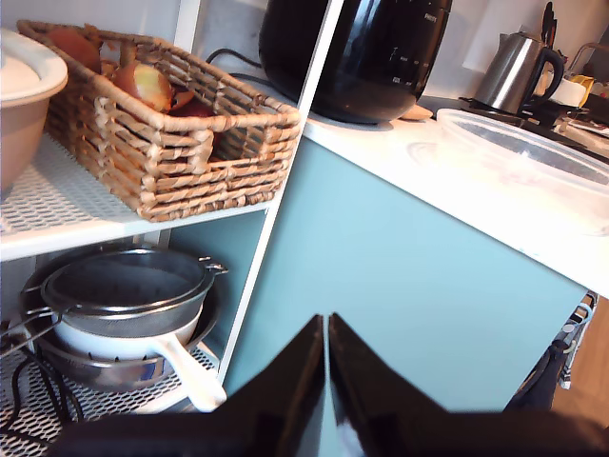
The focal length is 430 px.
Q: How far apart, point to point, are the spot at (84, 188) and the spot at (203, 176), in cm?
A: 12.3
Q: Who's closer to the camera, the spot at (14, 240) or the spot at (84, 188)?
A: spot at (14, 240)
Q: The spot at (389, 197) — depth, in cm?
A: 52.9
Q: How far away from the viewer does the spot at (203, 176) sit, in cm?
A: 42.8
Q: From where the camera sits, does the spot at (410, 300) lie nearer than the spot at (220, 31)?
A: Yes
